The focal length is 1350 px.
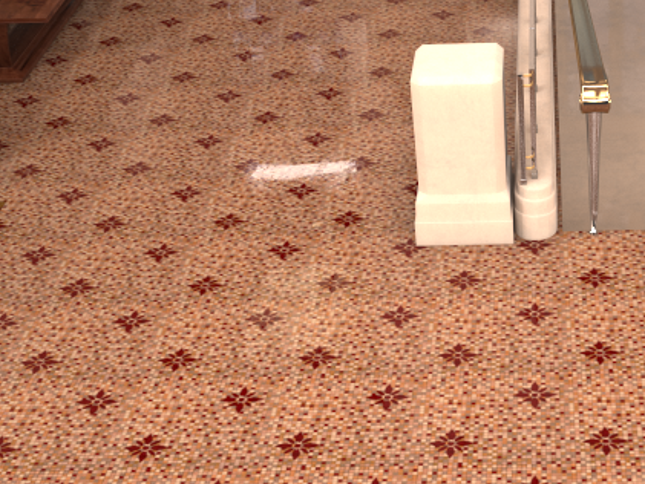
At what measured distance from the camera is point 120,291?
6.05 m

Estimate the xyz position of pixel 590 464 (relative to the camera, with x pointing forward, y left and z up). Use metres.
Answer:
(4.73, -0.95, -0.80)

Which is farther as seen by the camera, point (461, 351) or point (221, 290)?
point (221, 290)

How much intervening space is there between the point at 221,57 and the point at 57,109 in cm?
101

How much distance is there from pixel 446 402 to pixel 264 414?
696 mm

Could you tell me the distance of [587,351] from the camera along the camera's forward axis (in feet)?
17.4

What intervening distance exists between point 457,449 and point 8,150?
11.3 ft

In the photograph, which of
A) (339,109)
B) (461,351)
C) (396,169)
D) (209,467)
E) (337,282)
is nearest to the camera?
(209,467)

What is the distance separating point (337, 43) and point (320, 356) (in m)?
3.13

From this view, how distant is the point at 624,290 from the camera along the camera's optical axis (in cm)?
563

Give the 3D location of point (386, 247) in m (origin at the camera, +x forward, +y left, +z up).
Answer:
(6.13, -0.29, -0.03)

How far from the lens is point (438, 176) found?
19.5 ft

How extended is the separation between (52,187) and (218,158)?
0.82 metres

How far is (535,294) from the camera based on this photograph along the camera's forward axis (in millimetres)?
5678

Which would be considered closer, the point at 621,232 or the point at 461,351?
the point at 461,351

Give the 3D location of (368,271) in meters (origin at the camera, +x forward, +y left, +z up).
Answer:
(5.97, -0.20, -0.13)

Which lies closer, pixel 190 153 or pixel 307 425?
pixel 307 425

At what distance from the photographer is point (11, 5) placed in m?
7.90

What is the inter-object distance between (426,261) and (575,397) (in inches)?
46.2

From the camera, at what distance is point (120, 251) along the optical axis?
634 cm

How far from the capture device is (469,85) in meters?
5.68

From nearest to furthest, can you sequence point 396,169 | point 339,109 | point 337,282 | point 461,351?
point 461,351 < point 337,282 < point 396,169 < point 339,109

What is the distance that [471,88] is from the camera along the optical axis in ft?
18.6
